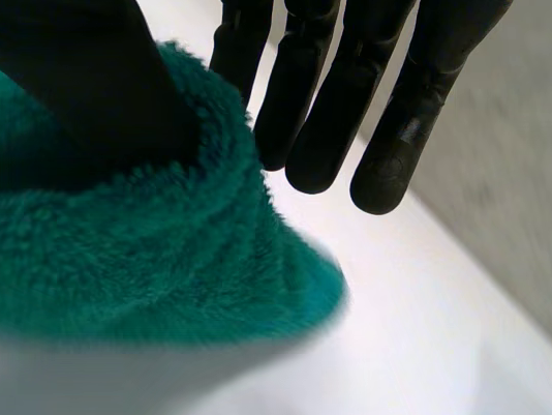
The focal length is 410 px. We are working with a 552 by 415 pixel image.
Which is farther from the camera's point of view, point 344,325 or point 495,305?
point 495,305

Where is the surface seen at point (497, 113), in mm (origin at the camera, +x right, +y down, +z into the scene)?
(306, -130, 576)

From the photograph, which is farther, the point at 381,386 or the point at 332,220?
the point at 332,220

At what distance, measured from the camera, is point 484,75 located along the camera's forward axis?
0.578 m

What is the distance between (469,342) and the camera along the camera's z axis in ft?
1.277

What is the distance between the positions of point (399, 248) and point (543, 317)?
0.291m

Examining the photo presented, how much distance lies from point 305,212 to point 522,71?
0.407 meters

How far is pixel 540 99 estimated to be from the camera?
1.800ft

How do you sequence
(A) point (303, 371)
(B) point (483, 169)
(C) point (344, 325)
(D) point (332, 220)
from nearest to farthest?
1. (A) point (303, 371)
2. (C) point (344, 325)
3. (D) point (332, 220)
4. (B) point (483, 169)

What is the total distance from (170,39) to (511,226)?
510 mm

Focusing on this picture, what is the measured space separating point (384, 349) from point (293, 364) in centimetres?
9.5

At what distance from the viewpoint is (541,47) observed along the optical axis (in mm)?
541

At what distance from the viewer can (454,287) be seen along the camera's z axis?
0.469 meters

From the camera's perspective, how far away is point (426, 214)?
0.614m

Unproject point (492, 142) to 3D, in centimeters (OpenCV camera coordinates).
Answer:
(30.2, -9.1, 58.2)

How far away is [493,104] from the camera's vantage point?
576 mm

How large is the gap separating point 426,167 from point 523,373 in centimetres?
31.0

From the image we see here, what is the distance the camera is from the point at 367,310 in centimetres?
30.9

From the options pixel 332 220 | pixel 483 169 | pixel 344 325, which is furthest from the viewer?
pixel 483 169

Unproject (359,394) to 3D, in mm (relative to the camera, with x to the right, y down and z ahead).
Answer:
(48, 108, 238)

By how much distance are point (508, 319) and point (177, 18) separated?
556 mm

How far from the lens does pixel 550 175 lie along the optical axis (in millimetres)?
552
